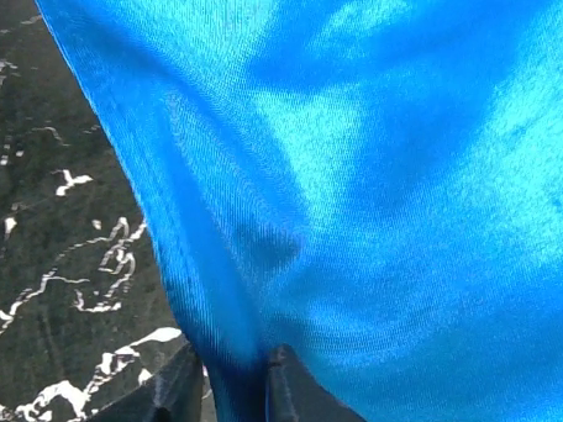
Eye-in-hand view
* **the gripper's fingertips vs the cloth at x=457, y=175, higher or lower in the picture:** Lower.
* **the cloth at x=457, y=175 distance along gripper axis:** 3 cm.
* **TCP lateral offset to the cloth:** Right 6 cm.
